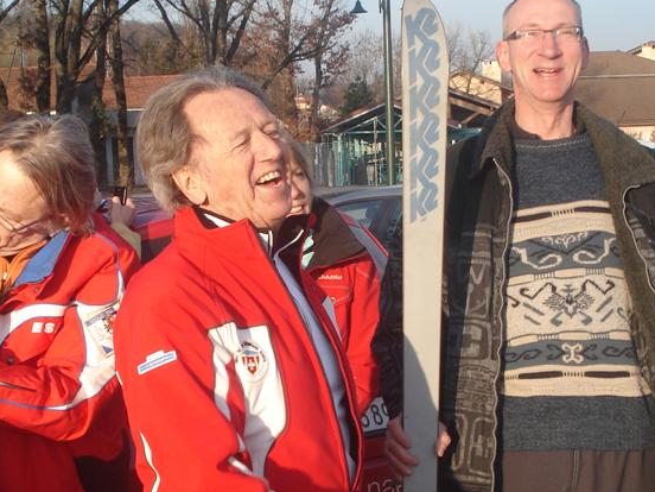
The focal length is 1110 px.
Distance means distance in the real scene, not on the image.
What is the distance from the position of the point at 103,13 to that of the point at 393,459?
25593 millimetres

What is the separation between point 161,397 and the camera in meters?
1.74

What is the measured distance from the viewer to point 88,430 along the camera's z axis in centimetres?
245

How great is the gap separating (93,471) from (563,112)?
4.51 ft

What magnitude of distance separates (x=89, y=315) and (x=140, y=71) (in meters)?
56.1

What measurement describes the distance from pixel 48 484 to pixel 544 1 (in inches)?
61.7

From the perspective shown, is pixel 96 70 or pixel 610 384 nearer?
pixel 610 384

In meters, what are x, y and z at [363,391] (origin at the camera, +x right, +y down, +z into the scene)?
(0.08, 0.34, 2.58)

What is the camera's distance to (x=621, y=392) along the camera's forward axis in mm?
2435

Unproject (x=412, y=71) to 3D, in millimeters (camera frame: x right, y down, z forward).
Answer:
(181, -370, 2394)

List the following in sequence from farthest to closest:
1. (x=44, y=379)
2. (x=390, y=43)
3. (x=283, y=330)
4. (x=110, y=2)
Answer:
(x=110, y=2) → (x=390, y=43) → (x=44, y=379) → (x=283, y=330)

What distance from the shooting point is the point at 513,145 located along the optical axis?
8.59 feet

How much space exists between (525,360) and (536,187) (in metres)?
0.40

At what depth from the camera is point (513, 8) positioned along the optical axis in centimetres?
262

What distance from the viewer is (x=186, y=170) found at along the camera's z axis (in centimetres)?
211

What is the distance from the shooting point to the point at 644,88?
66.3 m

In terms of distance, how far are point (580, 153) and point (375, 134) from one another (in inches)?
1195

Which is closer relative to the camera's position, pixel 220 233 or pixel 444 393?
pixel 220 233

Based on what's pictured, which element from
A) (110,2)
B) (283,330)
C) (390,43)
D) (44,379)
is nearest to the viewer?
(283,330)

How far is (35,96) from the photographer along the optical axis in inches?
1073

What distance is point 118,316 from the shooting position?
1.94 m

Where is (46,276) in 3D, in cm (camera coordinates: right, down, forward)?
(-62, 7, 246)

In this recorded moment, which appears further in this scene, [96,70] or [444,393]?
[96,70]
